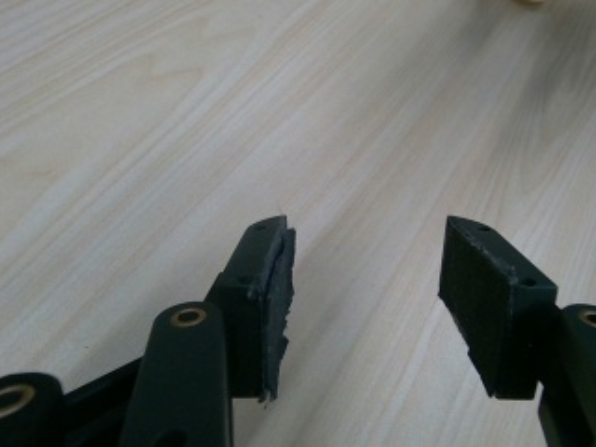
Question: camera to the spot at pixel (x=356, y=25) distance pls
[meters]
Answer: 0.236 m.

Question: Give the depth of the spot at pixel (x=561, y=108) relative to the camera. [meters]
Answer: 0.237 m.

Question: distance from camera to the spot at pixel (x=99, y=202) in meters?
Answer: 0.165 m.

